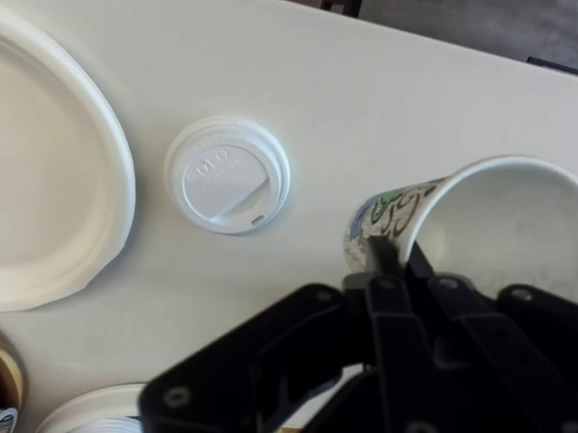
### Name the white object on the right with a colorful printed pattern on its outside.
A paper cup

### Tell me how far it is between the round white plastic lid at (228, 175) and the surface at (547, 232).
Roughly 205mm.

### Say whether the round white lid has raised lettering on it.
Yes

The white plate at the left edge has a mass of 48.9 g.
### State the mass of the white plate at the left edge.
48.9 g

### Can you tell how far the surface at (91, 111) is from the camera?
I'd say 287mm.

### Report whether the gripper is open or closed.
Closed, gripping something

